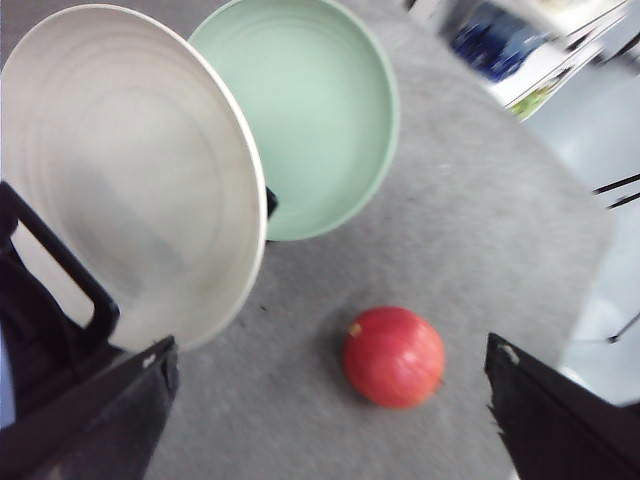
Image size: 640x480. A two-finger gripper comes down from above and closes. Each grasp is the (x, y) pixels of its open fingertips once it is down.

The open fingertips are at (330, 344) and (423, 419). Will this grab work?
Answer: No

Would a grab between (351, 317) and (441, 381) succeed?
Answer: Yes

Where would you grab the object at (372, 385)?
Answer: [[354, 315], [432, 397]]

